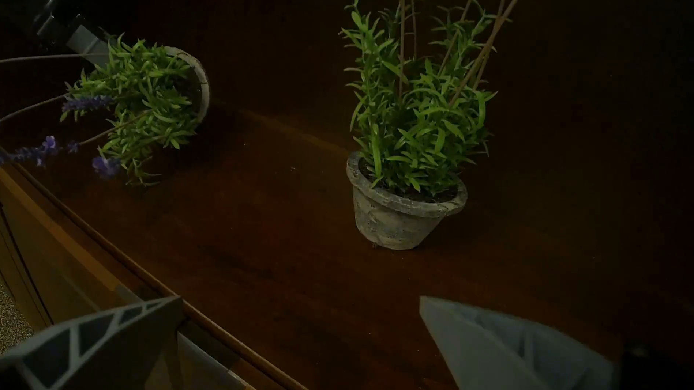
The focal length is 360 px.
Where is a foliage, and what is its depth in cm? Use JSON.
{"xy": [143, 82], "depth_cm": 29.6}
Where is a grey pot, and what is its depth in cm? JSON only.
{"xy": [390, 220], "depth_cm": 27.6}
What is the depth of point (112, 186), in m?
0.32
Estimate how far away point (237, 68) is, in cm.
48.3
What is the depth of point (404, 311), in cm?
25.1
